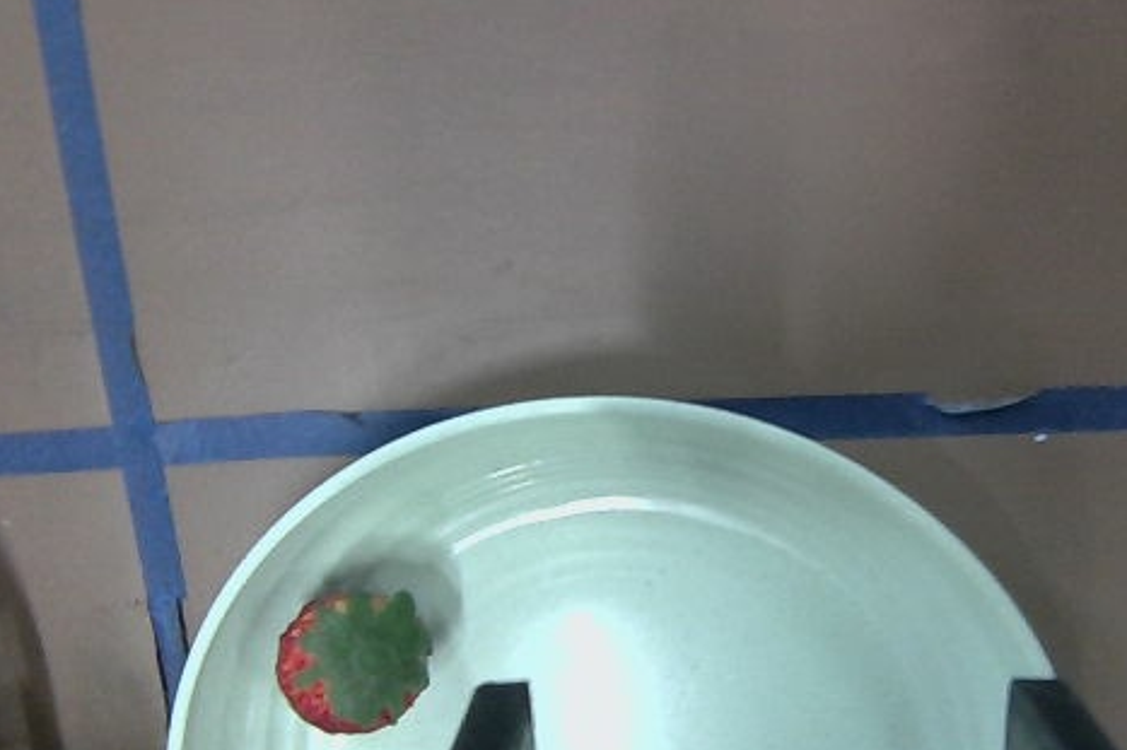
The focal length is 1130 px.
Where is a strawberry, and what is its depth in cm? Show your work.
Location: (351, 669)
Opposite edges: (275, 665), (425, 660)
Apparent span = √((425 − 275)² + (665 − 660)²) = 150 px
Real span ≈ 2.9 cm
Distance from the camera = focal length × real span / apparent span = 1130 × 2.9 / 150 = 21.8 cm
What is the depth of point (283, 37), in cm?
22.2
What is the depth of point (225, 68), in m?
0.225
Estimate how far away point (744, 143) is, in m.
0.222
